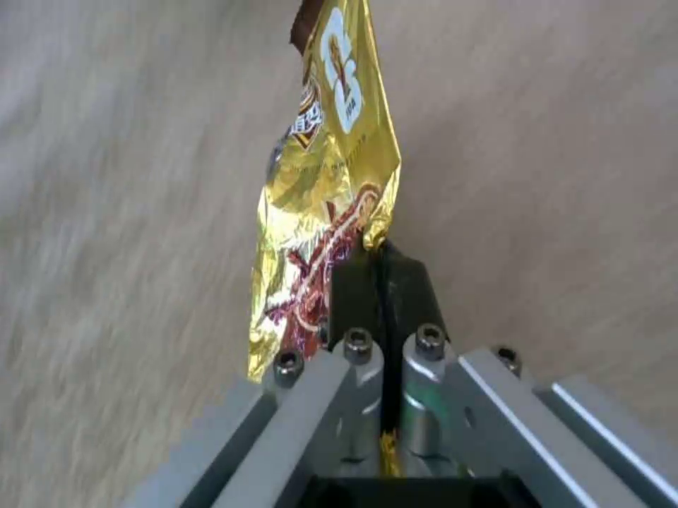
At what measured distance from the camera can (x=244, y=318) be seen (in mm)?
204

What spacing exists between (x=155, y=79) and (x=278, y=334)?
0.710ft

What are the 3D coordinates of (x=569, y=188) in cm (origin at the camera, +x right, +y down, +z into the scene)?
(12.4, -2.8, 18.5)

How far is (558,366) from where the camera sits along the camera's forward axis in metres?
0.16

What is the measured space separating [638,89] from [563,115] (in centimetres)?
4.0

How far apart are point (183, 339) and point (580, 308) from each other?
0.22 meters

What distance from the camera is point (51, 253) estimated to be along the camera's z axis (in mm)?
251

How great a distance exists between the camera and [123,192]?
251mm

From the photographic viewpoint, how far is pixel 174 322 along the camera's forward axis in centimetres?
21.3

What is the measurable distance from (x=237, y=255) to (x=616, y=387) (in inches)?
8.09

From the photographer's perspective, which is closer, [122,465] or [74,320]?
[122,465]

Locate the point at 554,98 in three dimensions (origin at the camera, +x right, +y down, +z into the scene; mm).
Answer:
(126, -70, 200)

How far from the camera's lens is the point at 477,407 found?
7.6cm

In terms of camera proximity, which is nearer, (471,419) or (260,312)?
(471,419)

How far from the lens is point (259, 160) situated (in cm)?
23.2

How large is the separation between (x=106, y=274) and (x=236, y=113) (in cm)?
12.3

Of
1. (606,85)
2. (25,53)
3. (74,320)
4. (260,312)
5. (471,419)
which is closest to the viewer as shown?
(471,419)

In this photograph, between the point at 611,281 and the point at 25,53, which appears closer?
the point at 611,281

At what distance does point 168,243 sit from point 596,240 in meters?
0.25

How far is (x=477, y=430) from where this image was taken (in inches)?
3.03

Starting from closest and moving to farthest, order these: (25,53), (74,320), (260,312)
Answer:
(260,312) < (74,320) < (25,53)

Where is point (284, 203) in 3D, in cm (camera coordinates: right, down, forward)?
(-2.7, -1.9, 16.5)

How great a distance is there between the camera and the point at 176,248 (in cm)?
22.8
